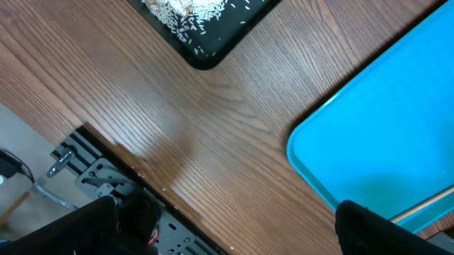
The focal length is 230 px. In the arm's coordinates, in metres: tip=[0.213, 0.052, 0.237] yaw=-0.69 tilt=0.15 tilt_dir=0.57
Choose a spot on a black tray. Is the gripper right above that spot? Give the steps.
Black tray: at (225, 31)
Spot straight below the gripper: (220, 97)
Offset right in the picture ≈ 0.008 m
Offset up in the picture ≈ 0.089 m
Picture right, in the arm's axes = (cos(yaw), sin(yaw)) = (cos(-0.69), sin(-0.69)) = (0.771, -0.637)
Picture up, in the arm's axes = (-sin(yaw), cos(yaw)) = (0.637, 0.771)
Move = offset right * picture right + offset up * picture up = 0.008 * (0.771, -0.637) + 0.089 * (0.637, 0.771) = (0.063, 0.064) m
Target = tip + move = (0.213, 0.052) + (0.063, 0.064) = (0.276, 0.116) m
Distance to move = sqrt(0.063^2 + 0.064^2) = 0.090 m
Lined up (within 0.02 m)? 0.090 >= 0.02, so no
